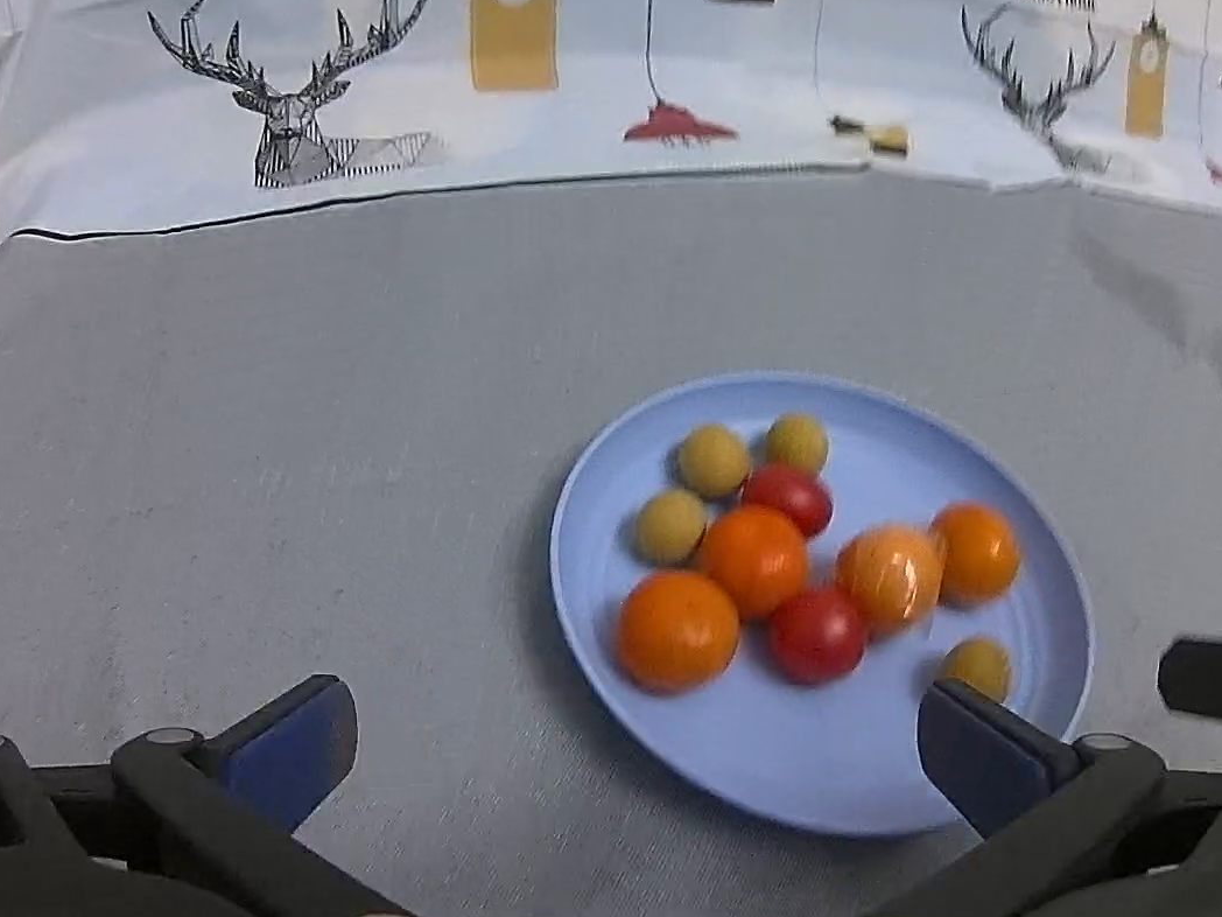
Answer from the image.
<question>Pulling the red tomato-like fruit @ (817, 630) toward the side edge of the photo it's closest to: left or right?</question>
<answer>Right</answer>
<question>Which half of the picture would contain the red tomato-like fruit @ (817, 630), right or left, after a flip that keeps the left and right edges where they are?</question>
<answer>Right</answer>
